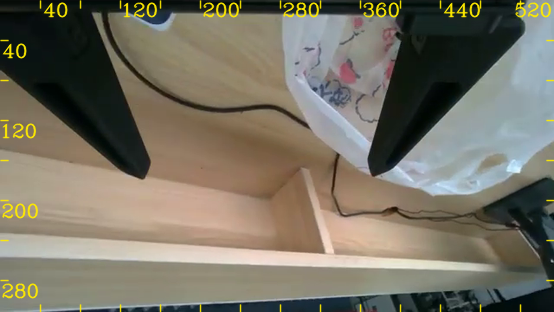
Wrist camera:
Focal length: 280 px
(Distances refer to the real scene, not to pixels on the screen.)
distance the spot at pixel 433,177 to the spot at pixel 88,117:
0.357m
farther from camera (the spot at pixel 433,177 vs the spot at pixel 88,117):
the spot at pixel 433,177
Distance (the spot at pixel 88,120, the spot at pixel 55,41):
0.027m
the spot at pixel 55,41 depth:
0.070m
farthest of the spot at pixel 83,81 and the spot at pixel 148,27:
the spot at pixel 148,27
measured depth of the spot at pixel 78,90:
0.080m
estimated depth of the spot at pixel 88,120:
0.090m
